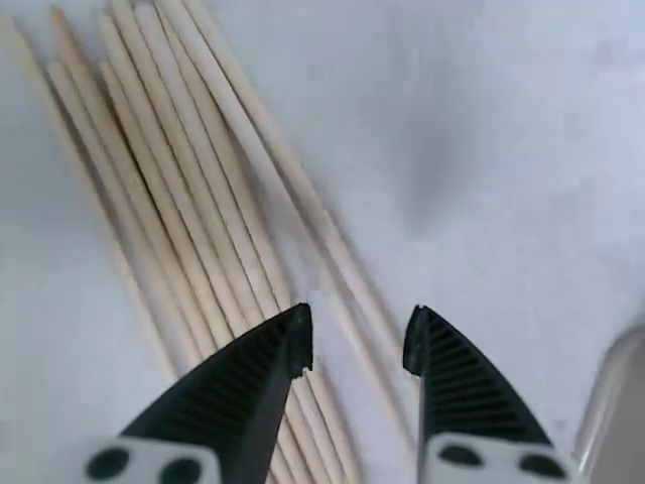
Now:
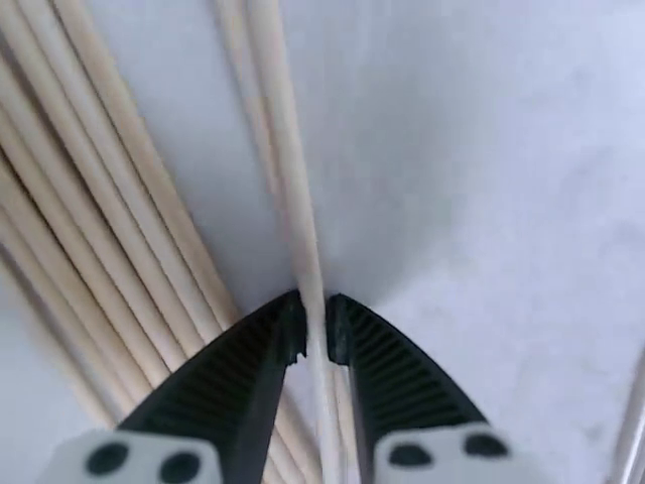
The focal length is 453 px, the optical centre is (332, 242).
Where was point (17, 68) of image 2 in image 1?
[144, 89]
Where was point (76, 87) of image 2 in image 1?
[186, 106]
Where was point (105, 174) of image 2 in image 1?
[199, 171]
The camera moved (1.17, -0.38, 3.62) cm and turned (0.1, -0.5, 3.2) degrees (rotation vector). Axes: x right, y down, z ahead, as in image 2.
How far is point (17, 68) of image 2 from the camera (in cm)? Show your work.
In image 1: (144, 89)
Lens distortion: small
With the camera's turn undone = (144, 89) rotated by (-0.1, 0.5, -3.2) degrees = (141, 101)
Disparity in x = 141 - 17 = 124 px
Pixels from centre = 141 - 332 = -191 px
Depth = (focal length * move right - pixels from centre * move ahead) / disparity = (453 * 1.17 - (-191) * 3.62) / 124 = (530.01 - (-691.42)) / 124 = 1221.43 / 124 = 9.9 cm
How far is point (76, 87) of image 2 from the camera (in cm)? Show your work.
In image 1: (186, 106)
Lens distortion: small
With the camera's turn undone = (186, 106) rotated by (-0.1, 0.5, -3.2) degrees = (183, 115)
Disparity in x = 183 - 76 = 107 px
Pixels from centre = 183 - 332 = -149 px
Depth = (focal length * move right - pixels from centre * move ahead) / disparity = (453 * 1.17 - (-149) * 3.62) / 107 = (530.01 - (-539.38)) / 107 = 1069.39 / 107 = 10.0 cm
